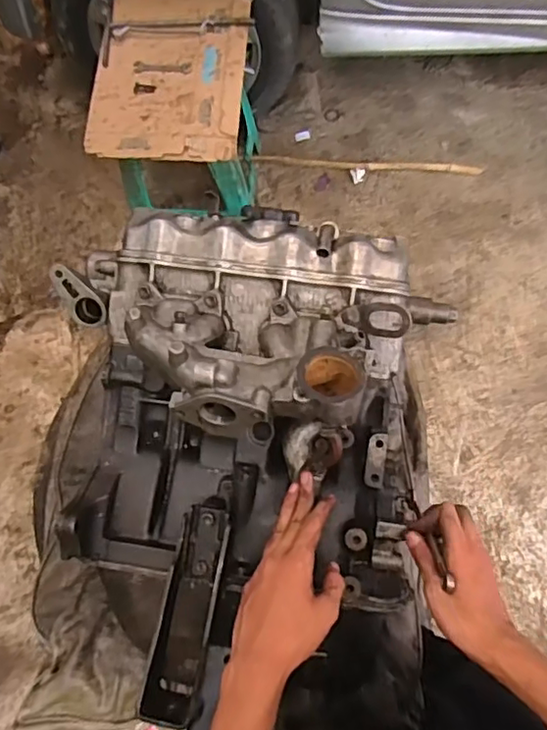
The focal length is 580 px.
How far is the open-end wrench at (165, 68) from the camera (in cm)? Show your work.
Edge pixels: (133, 67), (191, 67)
Actual span across the line of sight ≈ 11.4 cm
Span in the image = 191 - 133 = 58 px
Distance = focal length × actual span / span in the image = 580 × 11.4 / 58 = 114.0 cm
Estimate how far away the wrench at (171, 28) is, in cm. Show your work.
Edge pixels: (110, 31), (231, 26)
Actual span across the line of sight ≈ 24.3 cm
Span in the image = √((231 - 110)² + (31 - 26)²) = 121 px
Distance = focal length × actual span / span in the image = 580 × 24.3 / 121 = 116.5 cm
